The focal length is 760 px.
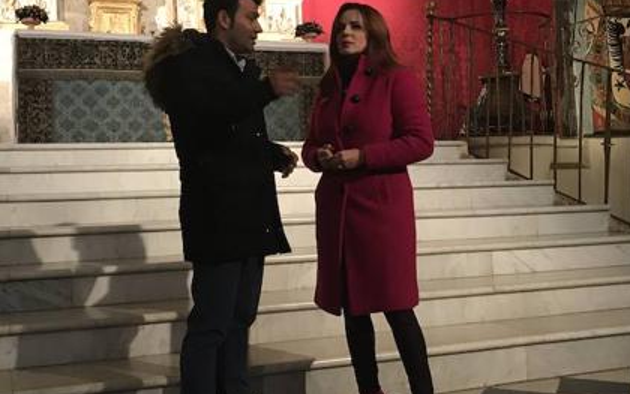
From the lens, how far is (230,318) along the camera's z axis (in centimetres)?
208

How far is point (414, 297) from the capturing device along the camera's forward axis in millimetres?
2167

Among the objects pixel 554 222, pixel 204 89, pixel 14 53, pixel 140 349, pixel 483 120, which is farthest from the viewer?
pixel 483 120

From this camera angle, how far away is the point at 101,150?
13.5ft

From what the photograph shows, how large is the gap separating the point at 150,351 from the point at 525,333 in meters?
1.42

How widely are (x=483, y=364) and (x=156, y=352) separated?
3.90 ft

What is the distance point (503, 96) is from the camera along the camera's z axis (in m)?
6.18

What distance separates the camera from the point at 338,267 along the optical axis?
2.18 meters

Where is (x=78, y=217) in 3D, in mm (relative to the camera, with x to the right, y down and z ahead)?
(-1057, 95, 3371)

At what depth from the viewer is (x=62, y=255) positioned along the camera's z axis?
9.97 feet

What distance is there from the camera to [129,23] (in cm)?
650

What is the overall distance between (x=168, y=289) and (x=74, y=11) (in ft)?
13.9

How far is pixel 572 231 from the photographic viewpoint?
13.4 ft

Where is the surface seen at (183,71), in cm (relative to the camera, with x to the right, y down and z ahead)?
(-34, -33, 194)

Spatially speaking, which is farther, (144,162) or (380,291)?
(144,162)

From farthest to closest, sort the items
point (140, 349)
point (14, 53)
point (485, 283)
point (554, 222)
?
1. point (14, 53)
2. point (554, 222)
3. point (485, 283)
4. point (140, 349)

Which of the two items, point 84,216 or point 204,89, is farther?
point 84,216

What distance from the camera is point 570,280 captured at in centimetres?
342

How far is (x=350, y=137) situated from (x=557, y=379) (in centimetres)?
142

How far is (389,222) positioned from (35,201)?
6.09ft

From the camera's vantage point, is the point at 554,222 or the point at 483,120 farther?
the point at 483,120

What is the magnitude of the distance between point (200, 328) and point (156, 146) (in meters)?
2.38

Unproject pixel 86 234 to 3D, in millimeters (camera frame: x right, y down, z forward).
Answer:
(-930, 153, 3066)
